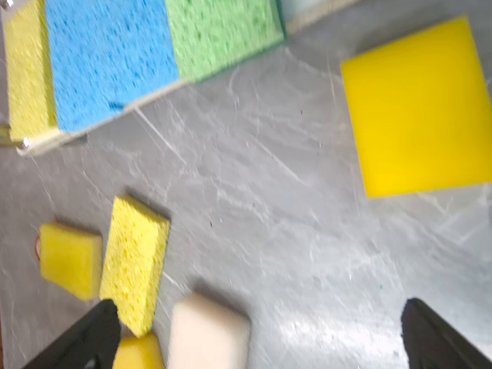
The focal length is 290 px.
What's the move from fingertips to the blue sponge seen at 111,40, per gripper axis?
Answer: 0.109m to the left / 0.058m up / 0.168m forward
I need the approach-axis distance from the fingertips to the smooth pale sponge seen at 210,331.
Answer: Approximately 0.091m
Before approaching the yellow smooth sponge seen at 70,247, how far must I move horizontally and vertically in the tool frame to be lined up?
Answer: 0.233m to the left / 0.177m down
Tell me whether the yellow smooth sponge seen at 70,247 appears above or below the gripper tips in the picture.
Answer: Above
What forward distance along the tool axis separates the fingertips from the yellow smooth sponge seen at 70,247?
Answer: Approximately 0.211m
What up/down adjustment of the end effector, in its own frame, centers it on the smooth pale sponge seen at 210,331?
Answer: 0.149m down
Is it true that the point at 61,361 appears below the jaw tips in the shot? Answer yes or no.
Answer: Yes
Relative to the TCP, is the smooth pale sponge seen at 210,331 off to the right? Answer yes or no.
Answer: No
